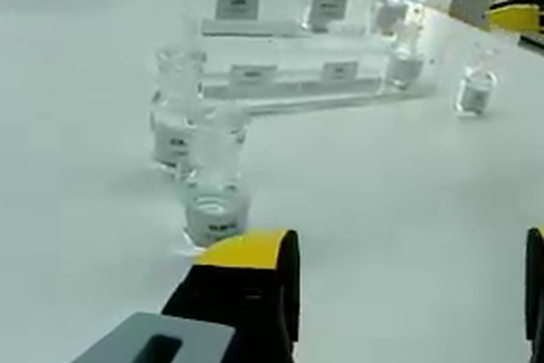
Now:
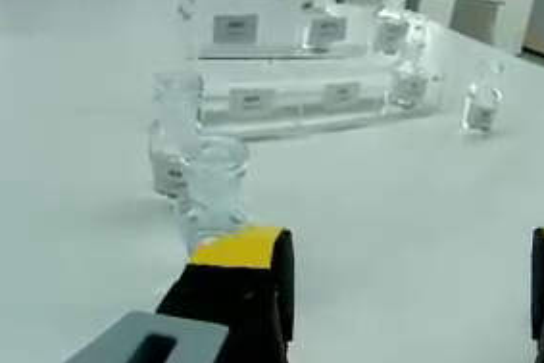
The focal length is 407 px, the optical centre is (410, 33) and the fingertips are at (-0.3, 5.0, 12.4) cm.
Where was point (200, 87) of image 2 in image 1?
[203, 59]
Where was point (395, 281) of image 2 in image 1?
[389, 256]
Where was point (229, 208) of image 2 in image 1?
[229, 175]
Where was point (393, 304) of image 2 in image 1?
[387, 278]
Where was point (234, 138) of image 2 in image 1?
[235, 107]
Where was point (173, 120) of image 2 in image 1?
[176, 91]
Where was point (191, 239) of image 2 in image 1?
[190, 205]
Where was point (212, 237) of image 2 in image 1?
[212, 207]
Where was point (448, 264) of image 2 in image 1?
[441, 241]
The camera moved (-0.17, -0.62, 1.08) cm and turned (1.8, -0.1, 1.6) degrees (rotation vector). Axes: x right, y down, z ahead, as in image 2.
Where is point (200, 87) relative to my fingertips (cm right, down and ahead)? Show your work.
Match in image 1: (203, 59)
Lens distortion: too large to triangulate
Depth by eye ≈ 25.6 cm
Right of the camera ≈ -14.7 cm
Down from the camera ≈ 3.8 cm
From the fingertips = (right, down, depth) - fingertips = (-14.7, 3.8, 25.6) - (-0.3, 5.0, 12.4) = (-14.4, -1.2, 13.2) cm
Is that point where the fingertips would close? no
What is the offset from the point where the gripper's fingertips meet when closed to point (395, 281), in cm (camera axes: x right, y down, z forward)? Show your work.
Match in image 1: (389, 256)
Lens distortion: too large to triangulate
Depth by eye ≈ 23.1 cm
Right of the camera ≈ -1.0 cm
Down from the camera ≈ 16.2 cm
From the fingertips = (right, down, depth) - fingertips = (-1.0, 16.2, 23.1) - (-0.3, 5.0, 12.4) = (-0.7, 11.2, 10.7) cm
Is that point where the fingertips would close? no
